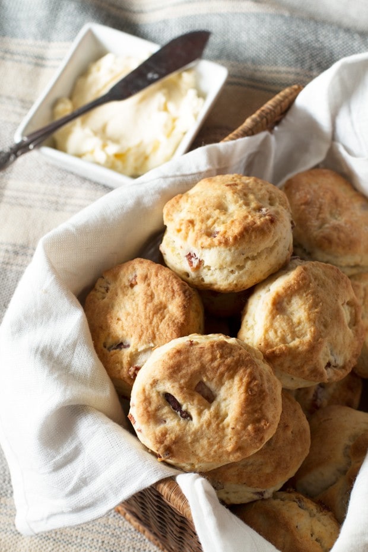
1. For my depth test, please say which of the butter located at (128, 119) and the biscuit located at (205, 402) is the farther object.
the butter
2. What distance separates pixel (359, 262) from the camera in centimeters?
about 42.4 cm
3. Is pixel (231, 99) less than 73 cm from the camera?
yes
4. Tell me the distance between the camera and pixel (212, 85). Give it in centimeters.
about 54.4 cm
5. What is the depth value of pixel (6, 107) in centimeters?
about 56.7 cm
6. How far apart are the butter located at (128, 119) and pixel (212, 85) in real space, point to point in centimeters?
about 5.9 cm
